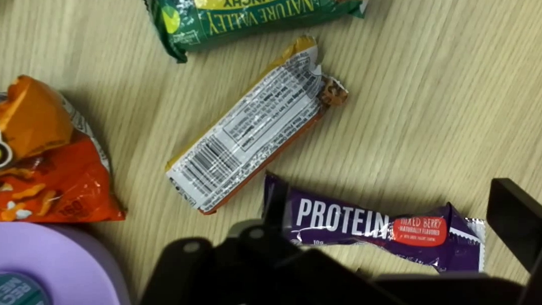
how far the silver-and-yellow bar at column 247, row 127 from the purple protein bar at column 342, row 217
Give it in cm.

7.9

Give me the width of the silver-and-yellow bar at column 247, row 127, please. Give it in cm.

3.8

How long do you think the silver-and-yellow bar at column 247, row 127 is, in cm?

11.6

